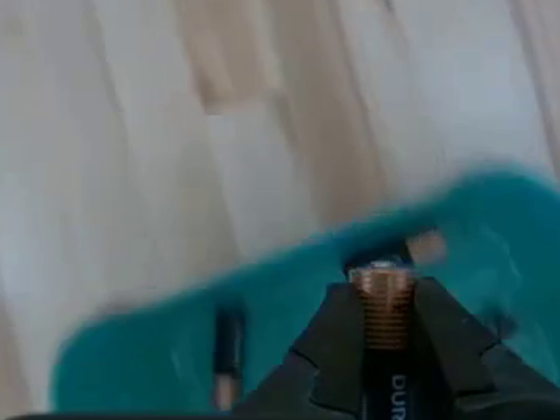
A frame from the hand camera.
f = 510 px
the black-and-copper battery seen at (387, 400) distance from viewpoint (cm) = 8.4
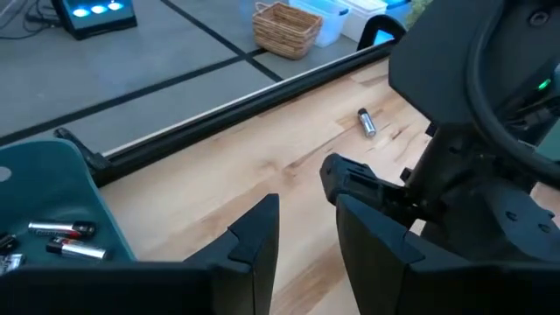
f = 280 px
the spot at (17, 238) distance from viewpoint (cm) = 24.3
